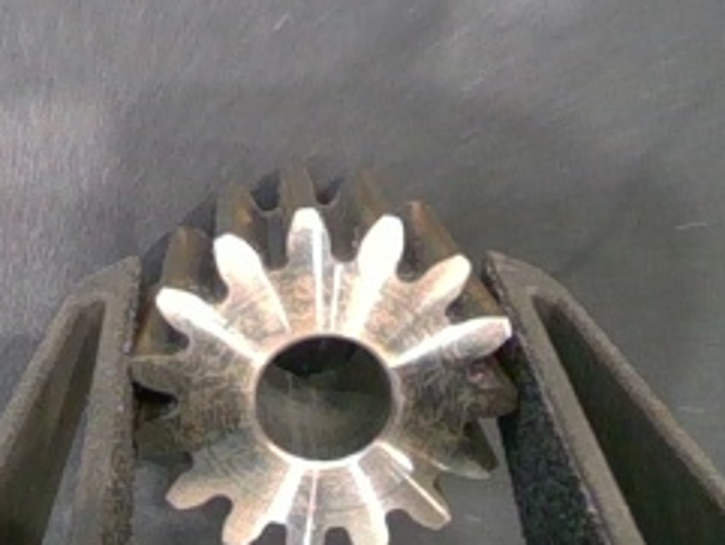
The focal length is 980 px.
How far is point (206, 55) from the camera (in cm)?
11.4
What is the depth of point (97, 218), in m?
0.12
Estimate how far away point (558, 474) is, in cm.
9.0
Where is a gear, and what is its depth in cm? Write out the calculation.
Position in the image: (323, 377)
Edge pixels: (274, 523), (379, 215)
Span in pixels = √((379 - 274)² + (523 - 215)²) = 325 px
Real span ≈ 3.6 cm
Depth = focal length × real span / span in pixels = 980 × 3.6 / 325 = 10.9 cm
